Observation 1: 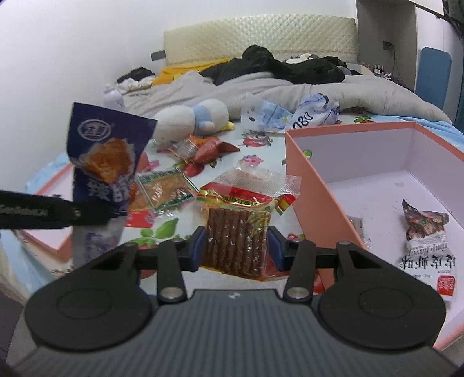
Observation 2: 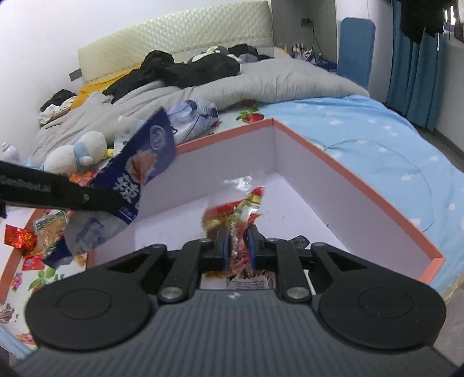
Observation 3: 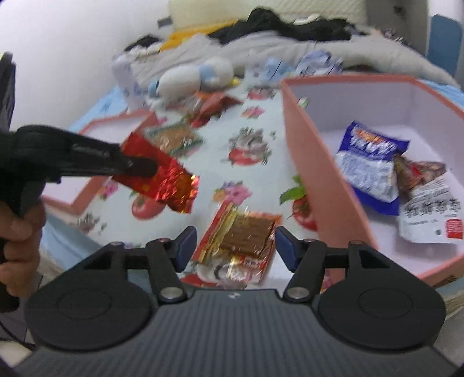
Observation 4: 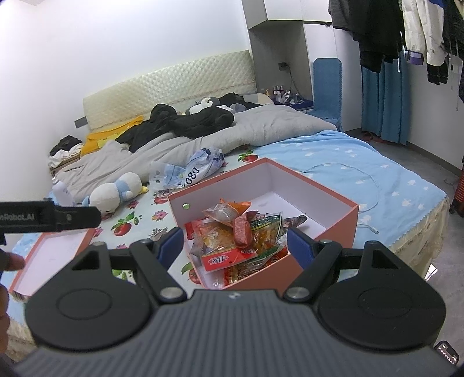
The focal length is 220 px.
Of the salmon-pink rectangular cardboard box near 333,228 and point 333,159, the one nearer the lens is the salmon-pink rectangular cardboard box near 333,228.
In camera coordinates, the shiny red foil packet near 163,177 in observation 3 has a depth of 22.6 centimeters.
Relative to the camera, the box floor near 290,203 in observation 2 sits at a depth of 35.6 centimeters.
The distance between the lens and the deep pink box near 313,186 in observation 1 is 23.1 centimeters.
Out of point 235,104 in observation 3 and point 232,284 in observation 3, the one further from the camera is point 235,104 in observation 3.
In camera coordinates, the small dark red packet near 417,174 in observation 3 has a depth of 21.3 centimeters.
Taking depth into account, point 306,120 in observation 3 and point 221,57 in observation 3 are 57.1 centimeters apart.
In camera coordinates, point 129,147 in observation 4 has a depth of 124.0 centimeters.
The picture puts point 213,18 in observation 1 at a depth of 158.7 centimeters.
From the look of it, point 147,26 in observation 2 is 140.0 centimeters from the camera.
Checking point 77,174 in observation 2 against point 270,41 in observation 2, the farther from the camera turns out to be point 270,41 in observation 2.
